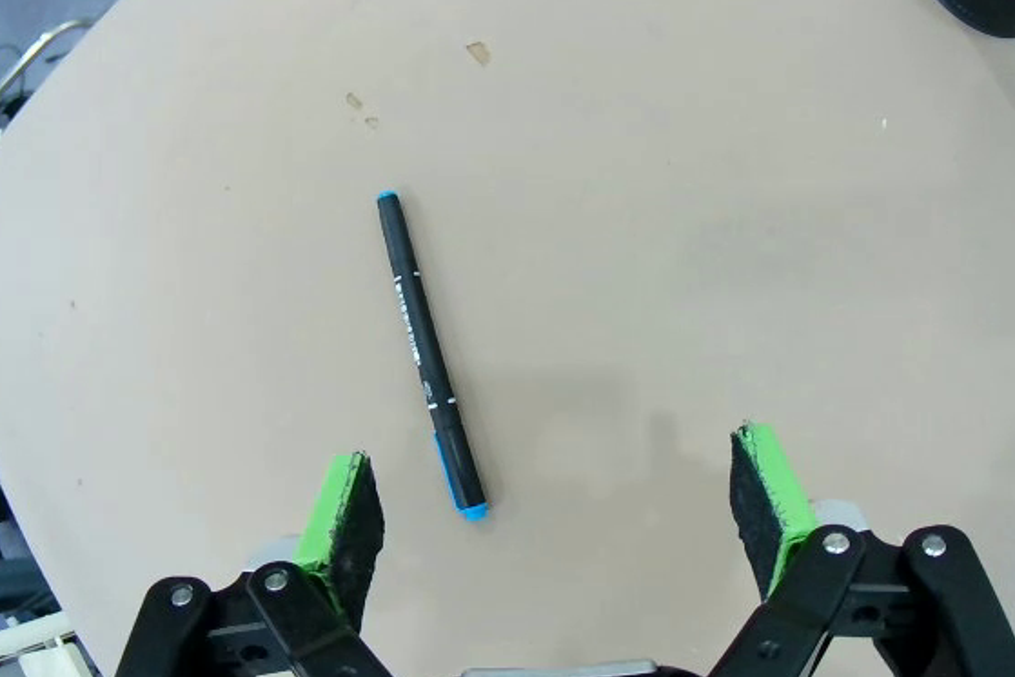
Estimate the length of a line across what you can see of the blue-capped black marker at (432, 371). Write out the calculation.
Real span ≈ 13.1 cm
Edge pixels: (381, 194), (475, 520)
Span in pixels = √((475 − 381)² + (520 − 194)²) = 339 px
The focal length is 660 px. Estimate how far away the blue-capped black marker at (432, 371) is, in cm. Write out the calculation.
Depth = focal length × real span ÷ span in pixels = 660 × 13.1 ÷ 339 = 25.5 cm
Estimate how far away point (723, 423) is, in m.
0.232
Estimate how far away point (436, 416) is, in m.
0.241
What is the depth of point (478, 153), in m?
0.258
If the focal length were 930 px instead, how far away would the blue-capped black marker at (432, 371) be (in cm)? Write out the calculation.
Depth = focal length × real span ÷ span in pixels = 930 × 13.1 ÷ 339 = 35.9 cm
